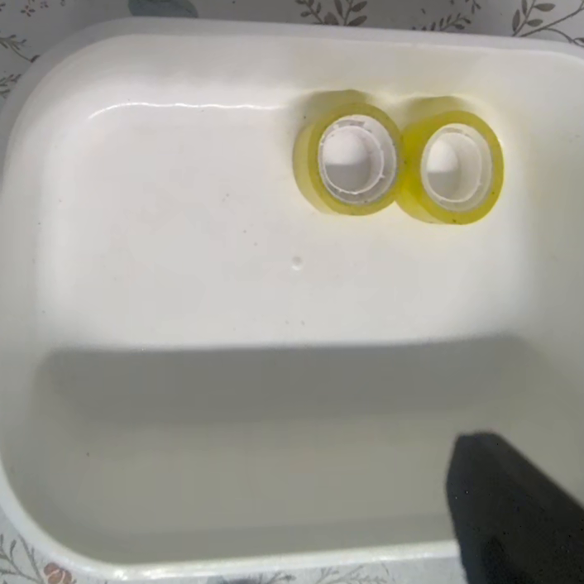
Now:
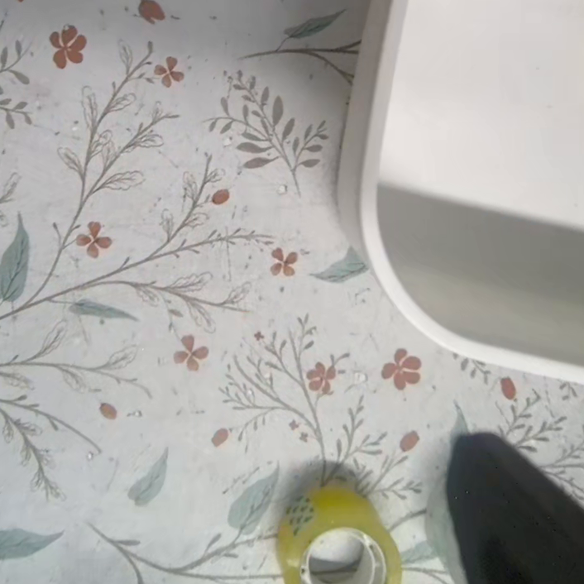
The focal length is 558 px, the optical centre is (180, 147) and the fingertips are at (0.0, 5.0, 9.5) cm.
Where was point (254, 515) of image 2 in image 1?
out of view
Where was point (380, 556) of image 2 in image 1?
out of view
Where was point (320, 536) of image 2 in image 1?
out of view
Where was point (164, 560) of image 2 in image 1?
out of view
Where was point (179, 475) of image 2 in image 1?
out of view
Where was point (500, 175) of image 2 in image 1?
[199, 312]
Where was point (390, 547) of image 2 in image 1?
out of view
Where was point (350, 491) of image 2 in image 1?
out of view
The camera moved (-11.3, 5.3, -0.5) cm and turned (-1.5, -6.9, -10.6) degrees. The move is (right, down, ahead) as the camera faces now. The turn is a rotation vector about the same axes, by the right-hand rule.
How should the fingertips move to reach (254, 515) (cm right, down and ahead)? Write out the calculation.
Match in image 1: out of view, so can't triangulate
Depth by eye ≈ 24.5 cm
Right of the camera ≈ 3.2 cm
Down from the camera ≈ 15.2 cm
Offset = (right, down, depth) − fingertips = (3.2, 15.2, 24.5) − (0.0, 5.0, 9.5) = (3.2, 10.2, 15.0) cm
Between the fingers? no
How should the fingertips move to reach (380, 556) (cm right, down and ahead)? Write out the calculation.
Match in image 1: out of view, so can't triangulate
Depth by eye ≈ 23.2 cm
Right of the camera ≈ 8.3 cm
Down from the camera ≈ 15.9 cm
Offset = (right, down, depth) − fingertips = (8.3, 15.9, 23.2) − (0.0, 5.0, 9.5) = (8.3, 10.9, 13.7) cm
Between the fingers? no
